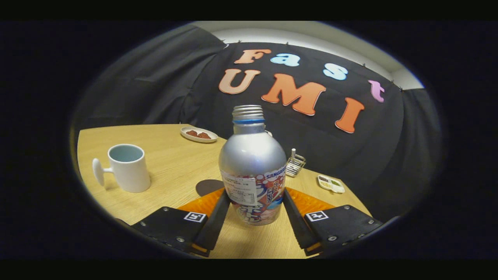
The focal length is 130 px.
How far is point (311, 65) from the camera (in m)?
0.66
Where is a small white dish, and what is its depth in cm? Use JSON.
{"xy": [331, 183], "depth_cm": 55.4}
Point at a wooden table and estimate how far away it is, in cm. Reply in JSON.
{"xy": [175, 163], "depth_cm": 32.7}
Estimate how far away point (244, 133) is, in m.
0.11
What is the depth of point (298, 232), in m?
0.07
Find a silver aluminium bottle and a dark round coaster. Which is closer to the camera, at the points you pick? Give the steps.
Silver aluminium bottle: at (253, 155), depth ≈ 10.1 cm
Dark round coaster: at (207, 187), depth ≈ 28.3 cm
Depths: 10.1 < 28.3
Answer: silver aluminium bottle
